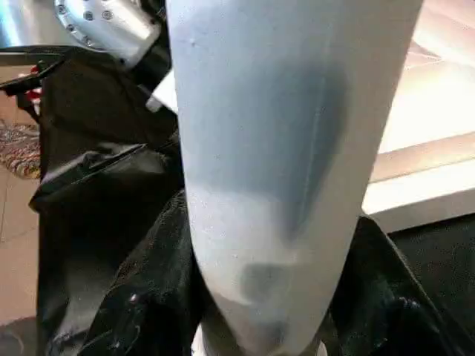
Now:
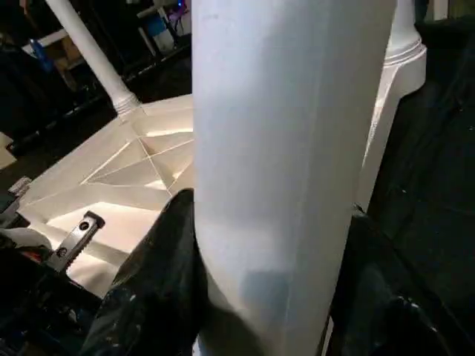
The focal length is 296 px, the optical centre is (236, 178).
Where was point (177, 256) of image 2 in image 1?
on the gripper
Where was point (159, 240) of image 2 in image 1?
on the gripper
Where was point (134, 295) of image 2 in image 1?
on the gripper
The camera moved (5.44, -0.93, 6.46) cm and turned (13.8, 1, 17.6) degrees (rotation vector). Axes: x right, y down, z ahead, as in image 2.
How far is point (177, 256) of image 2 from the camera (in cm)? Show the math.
In image 1: it moves with the camera, so can't triangulate
Depth: about 6.3 cm
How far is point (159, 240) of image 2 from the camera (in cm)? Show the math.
In image 1: it moves with the camera, so can't triangulate
Depth: about 6.6 cm
